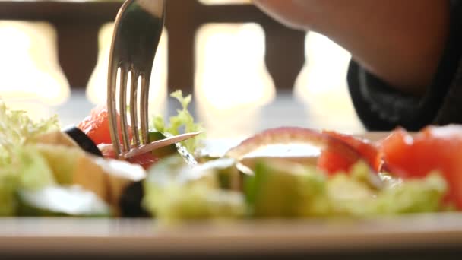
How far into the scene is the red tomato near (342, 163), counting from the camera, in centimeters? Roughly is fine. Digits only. 40
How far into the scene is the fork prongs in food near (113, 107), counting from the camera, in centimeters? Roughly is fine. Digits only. 49
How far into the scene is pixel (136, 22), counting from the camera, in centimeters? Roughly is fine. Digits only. 49
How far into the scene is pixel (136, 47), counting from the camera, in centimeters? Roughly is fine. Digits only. 50
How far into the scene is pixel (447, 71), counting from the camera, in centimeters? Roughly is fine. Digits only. 69
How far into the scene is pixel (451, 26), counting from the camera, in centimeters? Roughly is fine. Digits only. 70
